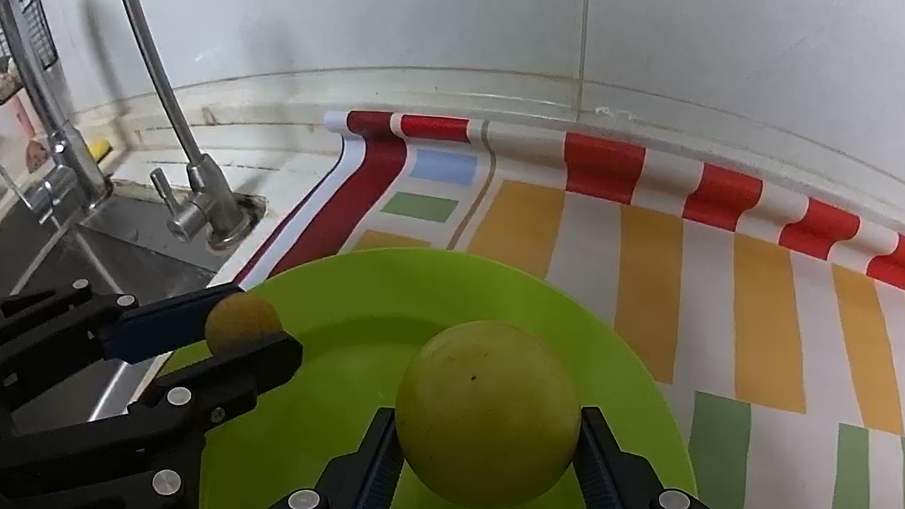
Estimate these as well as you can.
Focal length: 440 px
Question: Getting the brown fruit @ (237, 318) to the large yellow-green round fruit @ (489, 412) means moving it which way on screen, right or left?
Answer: right

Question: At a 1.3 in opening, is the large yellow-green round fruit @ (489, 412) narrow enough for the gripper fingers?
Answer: No.

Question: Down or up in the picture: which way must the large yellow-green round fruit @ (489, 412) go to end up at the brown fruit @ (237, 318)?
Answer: up

